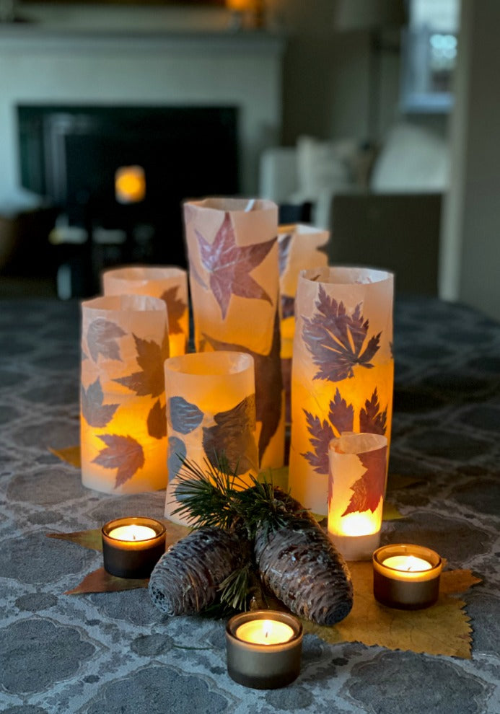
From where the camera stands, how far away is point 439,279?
3.36 metres

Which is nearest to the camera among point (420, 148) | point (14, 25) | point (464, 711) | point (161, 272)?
point (464, 711)

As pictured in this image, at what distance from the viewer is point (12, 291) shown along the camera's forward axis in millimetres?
2629

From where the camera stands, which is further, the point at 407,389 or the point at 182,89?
the point at 182,89

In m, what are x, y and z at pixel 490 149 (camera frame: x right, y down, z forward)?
(0.77, -0.67, 2.77)

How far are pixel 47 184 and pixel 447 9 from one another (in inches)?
106

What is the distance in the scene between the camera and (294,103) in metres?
5.35

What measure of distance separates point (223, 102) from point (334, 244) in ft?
6.95

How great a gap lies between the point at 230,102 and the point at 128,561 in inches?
189

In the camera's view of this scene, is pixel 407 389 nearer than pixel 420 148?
Yes

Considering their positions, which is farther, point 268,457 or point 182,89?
point 182,89

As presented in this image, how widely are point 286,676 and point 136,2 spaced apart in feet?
17.1

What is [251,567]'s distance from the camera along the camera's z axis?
0.64 meters

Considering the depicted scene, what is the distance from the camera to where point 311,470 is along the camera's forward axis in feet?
2.67

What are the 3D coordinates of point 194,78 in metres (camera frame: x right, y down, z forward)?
(-0.33, -1.66, 5.12)

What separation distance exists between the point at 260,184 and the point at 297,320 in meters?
4.60

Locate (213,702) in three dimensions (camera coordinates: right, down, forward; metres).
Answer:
(-0.02, 0.21, 0.53)

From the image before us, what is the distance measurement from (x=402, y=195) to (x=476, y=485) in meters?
2.61

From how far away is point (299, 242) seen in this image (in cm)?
105

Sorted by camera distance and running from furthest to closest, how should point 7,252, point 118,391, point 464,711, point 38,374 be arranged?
point 7,252, point 38,374, point 118,391, point 464,711

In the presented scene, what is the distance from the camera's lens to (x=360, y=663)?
571mm

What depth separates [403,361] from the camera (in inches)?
53.1

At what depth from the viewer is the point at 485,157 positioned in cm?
280
